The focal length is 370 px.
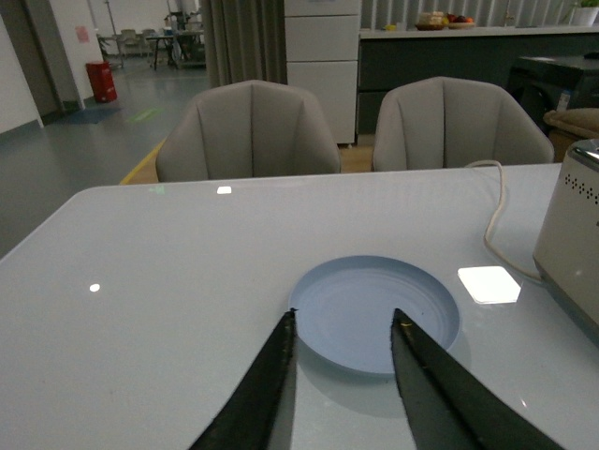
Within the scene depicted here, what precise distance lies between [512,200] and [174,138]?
2.679ft

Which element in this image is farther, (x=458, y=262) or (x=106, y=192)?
(x=106, y=192)

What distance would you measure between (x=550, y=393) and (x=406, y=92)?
846mm

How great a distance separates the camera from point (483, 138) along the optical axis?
3.316 ft

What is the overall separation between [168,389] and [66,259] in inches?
13.65

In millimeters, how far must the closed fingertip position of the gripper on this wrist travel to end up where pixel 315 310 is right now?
378

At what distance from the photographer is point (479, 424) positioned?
0.064 m

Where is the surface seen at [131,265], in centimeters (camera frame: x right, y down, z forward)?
(-26.2, 5.5, 58.1)

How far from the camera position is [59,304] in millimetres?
508

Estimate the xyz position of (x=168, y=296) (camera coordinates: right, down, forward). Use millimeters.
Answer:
(-179, 91, 512)

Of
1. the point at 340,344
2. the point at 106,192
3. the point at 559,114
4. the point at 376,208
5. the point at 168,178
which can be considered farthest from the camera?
the point at 559,114

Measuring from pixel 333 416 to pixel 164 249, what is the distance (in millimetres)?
396

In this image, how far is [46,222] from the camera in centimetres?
71.4

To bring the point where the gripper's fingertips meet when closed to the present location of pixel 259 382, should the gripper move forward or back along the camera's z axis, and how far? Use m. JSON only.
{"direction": "back", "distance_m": 0.031}

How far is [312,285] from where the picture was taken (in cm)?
51.0

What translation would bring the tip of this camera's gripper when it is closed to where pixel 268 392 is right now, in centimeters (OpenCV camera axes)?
(-1.5, 0.9, -3.3)

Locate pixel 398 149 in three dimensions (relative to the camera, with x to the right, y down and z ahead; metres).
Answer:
(0.258, -0.211, 0.977)

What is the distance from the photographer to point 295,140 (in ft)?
3.324

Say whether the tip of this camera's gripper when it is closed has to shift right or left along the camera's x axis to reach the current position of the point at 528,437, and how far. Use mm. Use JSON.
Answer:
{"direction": "right", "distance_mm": 30}

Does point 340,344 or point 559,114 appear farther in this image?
point 559,114

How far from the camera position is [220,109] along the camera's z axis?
1.032 meters

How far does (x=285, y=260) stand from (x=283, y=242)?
5.5cm

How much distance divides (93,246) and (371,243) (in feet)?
1.539

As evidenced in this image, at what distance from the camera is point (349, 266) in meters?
0.534

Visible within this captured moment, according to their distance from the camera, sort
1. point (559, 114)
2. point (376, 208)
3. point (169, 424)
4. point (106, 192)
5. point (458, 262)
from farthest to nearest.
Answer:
point (559, 114)
point (106, 192)
point (376, 208)
point (458, 262)
point (169, 424)

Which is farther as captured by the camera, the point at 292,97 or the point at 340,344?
the point at 292,97

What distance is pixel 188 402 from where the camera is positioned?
0.371 metres
